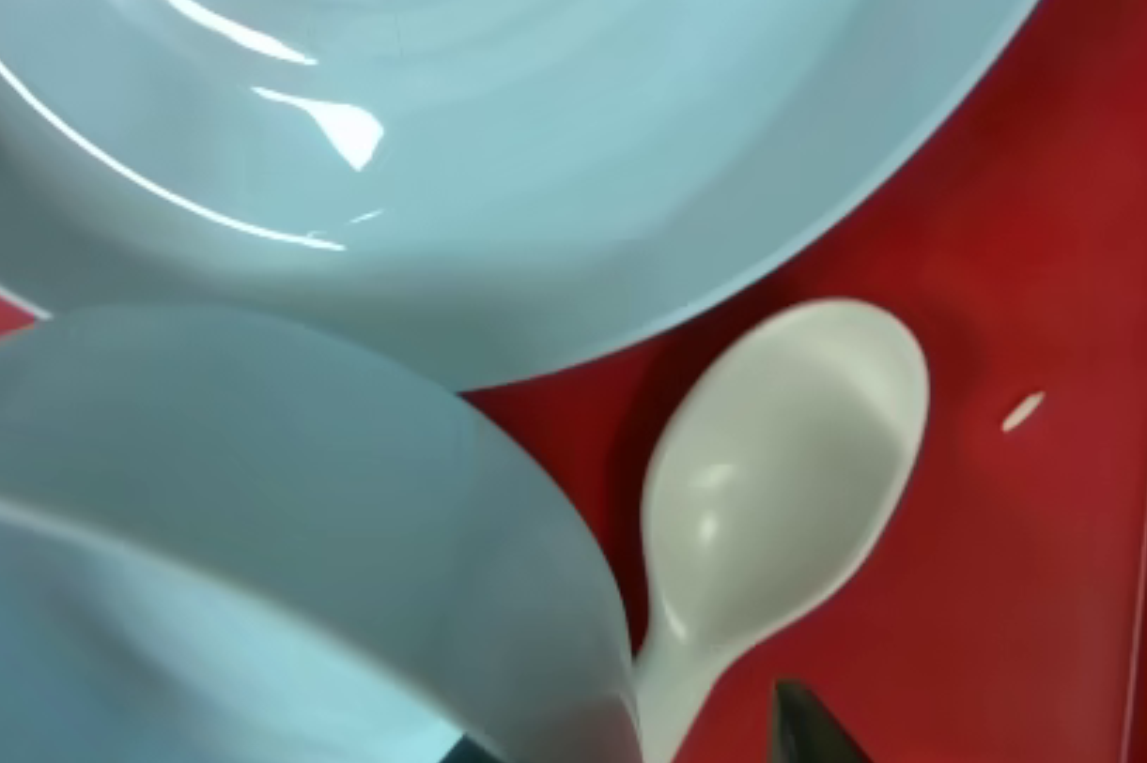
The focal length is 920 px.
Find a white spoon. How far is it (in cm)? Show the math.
Location: (782, 468)
Endpoints: (648, 467), (830, 595)
Apparent span = sqrt((830 - 648)**2 + (595 - 467)**2) = 223 px
True span ~ 3.0 cm
Depth = focal length * true span / apparent span = 920 * 3.0 / 223 = 12.4 cm
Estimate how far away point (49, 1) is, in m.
0.126
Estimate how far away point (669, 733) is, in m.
0.136
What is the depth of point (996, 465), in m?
0.130
